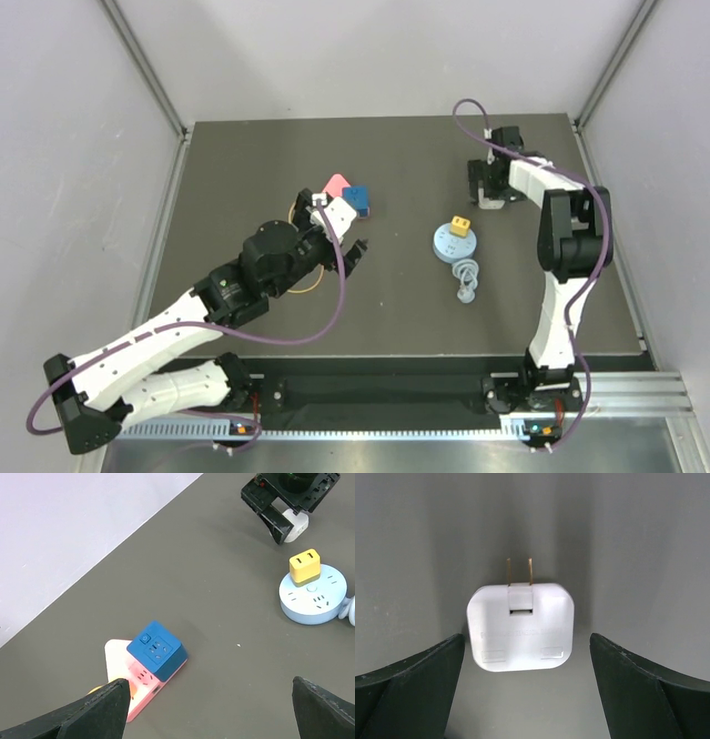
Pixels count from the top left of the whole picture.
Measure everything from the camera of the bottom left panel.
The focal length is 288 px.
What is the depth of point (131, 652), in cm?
40.2
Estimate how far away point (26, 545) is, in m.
0.54
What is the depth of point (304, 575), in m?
0.43
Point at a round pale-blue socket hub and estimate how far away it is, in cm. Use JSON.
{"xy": [313, 599], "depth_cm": 43.6}
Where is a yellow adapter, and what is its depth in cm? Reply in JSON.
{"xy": [306, 566], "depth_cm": 42.0}
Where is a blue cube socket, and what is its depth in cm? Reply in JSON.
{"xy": [157, 647], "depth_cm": 39.9}
